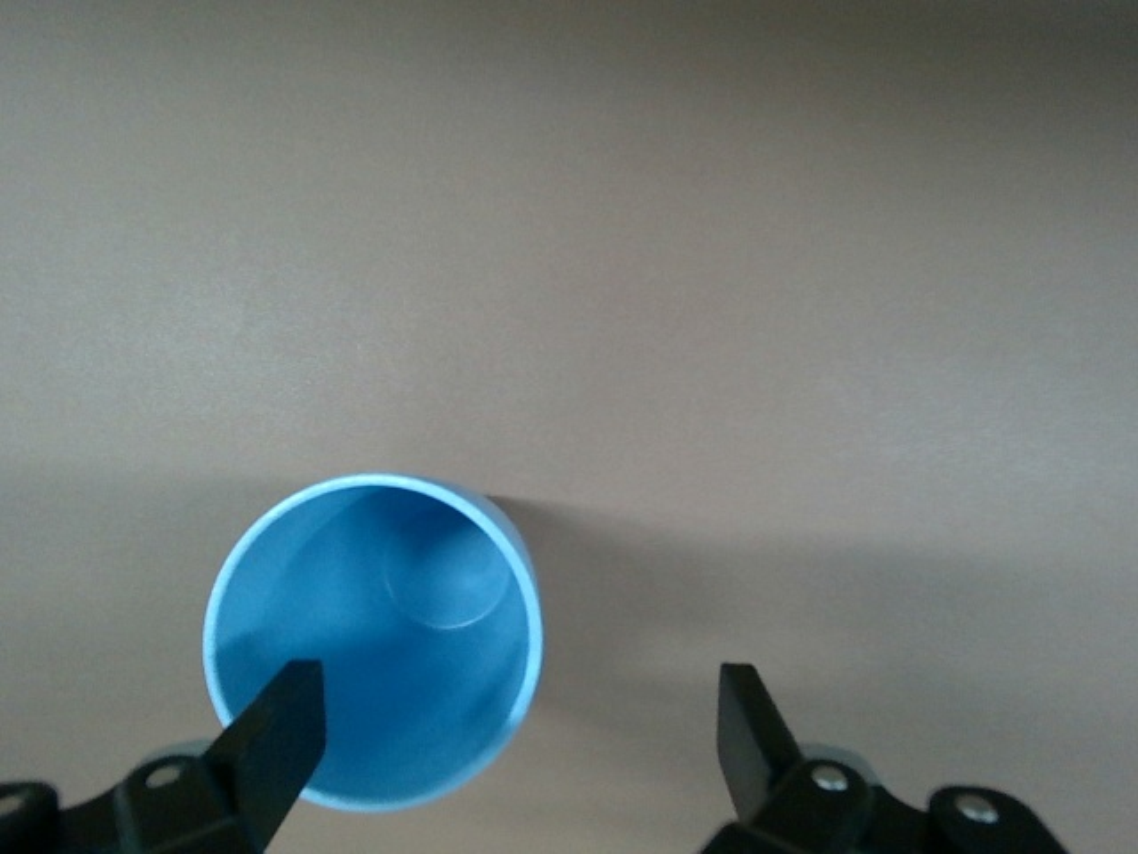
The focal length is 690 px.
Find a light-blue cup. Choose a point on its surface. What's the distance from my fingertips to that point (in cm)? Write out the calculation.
Where the fingertips would meet: pixel (528, 680), depth ~ 16.4 cm
Light-blue cup: pixel (393, 579), depth ~ 25.4 cm
Ahead = object depth - fingertip depth = 25.4 - 16.4 = 9.0 cm
Right of the fingertips ~ -5.6 cm
Down from the fingertips ~ -0.5 cm
Straight-line distance = sqrt(ahead**2 + right**2 + down**2) = sqrt(9.0**2 + (-5.6)**2 + (-0.5)**2) = 10.6 cm
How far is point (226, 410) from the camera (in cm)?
26.3
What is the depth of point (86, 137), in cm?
26.5
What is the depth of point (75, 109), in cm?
26.5
